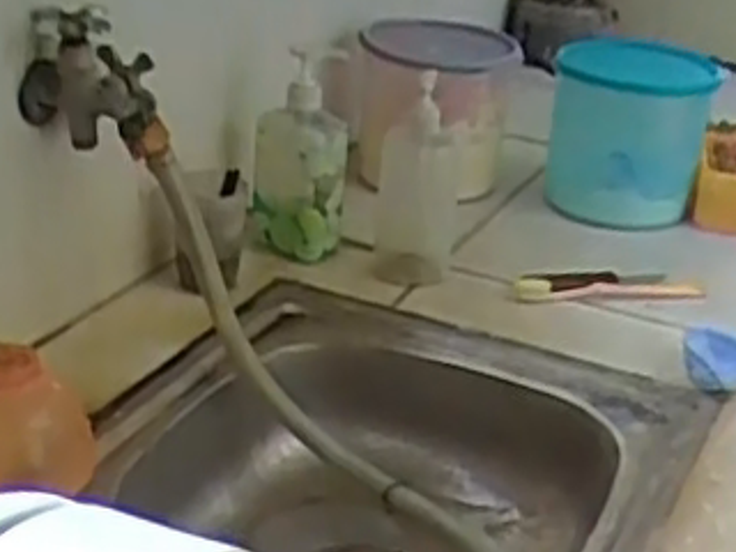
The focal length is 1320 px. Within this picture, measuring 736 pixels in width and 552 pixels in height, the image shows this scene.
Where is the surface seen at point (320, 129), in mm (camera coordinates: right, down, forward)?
(-43, -132, 1206)

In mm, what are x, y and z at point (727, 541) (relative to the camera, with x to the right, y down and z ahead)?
(240, 177, 884)

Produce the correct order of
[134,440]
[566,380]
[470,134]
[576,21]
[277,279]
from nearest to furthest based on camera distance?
[134,440] → [566,380] → [277,279] → [470,134] → [576,21]

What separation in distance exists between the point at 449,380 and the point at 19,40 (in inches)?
17.67

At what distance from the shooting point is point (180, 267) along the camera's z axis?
1209mm

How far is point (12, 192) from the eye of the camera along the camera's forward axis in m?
1.047

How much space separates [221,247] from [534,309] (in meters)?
0.282

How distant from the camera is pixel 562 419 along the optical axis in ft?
3.471

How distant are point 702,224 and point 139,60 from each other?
61.2cm

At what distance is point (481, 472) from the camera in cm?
109.7

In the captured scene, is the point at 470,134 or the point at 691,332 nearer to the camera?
the point at 691,332

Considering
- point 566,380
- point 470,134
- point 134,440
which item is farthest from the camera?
point 470,134

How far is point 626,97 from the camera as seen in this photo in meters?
1.345

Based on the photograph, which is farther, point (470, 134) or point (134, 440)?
point (470, 134)

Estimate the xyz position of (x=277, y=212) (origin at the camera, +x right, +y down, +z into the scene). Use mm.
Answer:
(-86, -59, 1250)

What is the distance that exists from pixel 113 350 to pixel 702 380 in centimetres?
47.5

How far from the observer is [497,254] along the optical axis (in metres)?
1.276

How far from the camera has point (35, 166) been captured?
1030 millimetres

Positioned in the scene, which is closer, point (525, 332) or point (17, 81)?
point (17, 81)

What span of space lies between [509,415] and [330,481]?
0.525ft

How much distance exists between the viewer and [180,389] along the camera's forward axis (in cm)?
102.7

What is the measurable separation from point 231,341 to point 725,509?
1.303 ft

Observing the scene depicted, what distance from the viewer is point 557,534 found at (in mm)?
1034
